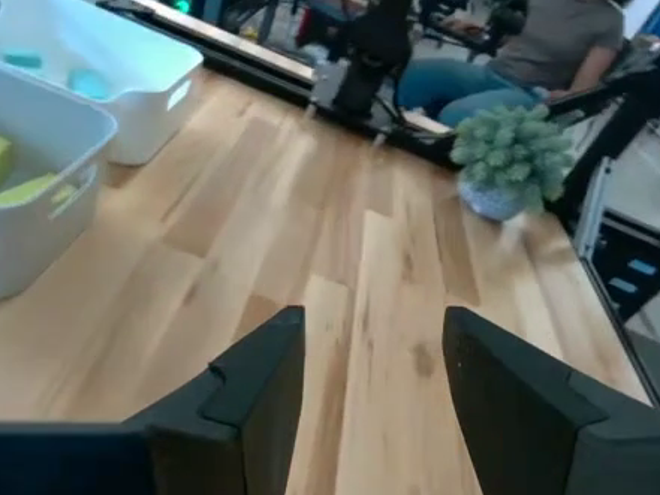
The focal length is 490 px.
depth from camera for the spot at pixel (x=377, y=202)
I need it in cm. 57.8
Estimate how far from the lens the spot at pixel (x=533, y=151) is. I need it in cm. 57.1
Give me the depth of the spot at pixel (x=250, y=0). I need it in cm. 234.7
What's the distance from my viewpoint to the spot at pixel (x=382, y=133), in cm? 70.5
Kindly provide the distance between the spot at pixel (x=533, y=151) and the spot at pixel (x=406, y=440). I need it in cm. 39.1
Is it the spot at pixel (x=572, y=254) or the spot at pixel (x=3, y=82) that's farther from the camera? spot at pixel (x=572, y=254)
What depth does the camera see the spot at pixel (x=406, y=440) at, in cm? 33.6
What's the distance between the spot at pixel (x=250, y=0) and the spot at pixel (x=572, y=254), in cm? 219.0
